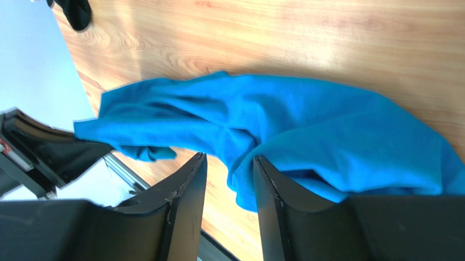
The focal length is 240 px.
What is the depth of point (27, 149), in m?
0.261
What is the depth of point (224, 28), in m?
0.228
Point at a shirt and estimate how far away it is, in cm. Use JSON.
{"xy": [327, 130], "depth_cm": 16.9}
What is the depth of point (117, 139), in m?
0.297
